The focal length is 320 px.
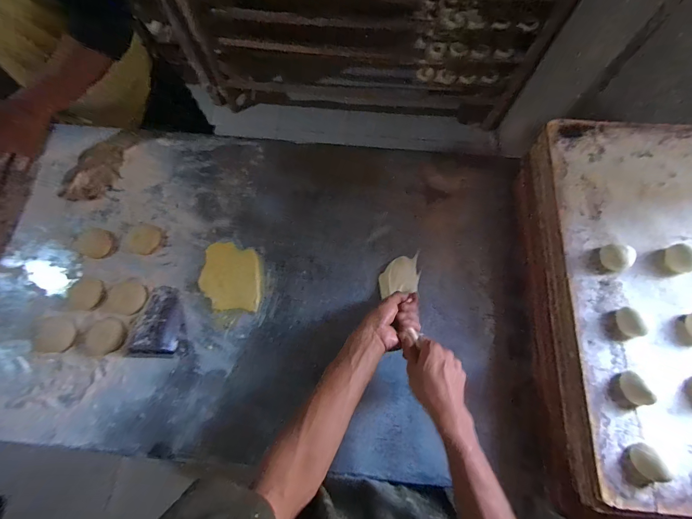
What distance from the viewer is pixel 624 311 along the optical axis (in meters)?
0.467

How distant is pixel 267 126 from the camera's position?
2.015m

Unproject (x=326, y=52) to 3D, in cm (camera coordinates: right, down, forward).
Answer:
(-10.9, -116.3, 177.4)

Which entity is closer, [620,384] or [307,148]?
[620,384]

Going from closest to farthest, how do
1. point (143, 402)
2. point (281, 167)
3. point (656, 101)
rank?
point (143, 402) → point (281, 167) → point (656, 101)

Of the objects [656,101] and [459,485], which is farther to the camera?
[656,101]

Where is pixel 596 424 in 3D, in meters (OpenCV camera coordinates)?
(0.341, 0.224, 0.431)

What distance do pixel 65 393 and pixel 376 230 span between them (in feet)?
2.118

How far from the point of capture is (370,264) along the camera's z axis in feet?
2.016

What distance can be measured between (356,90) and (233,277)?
1.728 meters

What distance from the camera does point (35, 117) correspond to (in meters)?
0.652

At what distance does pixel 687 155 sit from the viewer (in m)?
0.563

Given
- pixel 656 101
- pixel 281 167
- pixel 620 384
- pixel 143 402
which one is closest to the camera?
pixel 620 384

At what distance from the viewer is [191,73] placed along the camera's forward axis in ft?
5.378

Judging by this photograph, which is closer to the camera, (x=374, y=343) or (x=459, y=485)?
(x=459, y=485)

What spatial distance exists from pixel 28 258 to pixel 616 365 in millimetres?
1080

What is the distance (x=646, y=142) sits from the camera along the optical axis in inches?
22.46

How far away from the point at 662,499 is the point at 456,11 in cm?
167.2

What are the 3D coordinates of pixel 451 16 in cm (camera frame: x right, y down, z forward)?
(45.9, -105.8, 137.8)

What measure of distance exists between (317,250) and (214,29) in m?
1.577

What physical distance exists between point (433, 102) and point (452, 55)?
25.1 cm

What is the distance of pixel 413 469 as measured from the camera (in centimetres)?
51.0

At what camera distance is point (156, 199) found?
67.8cm
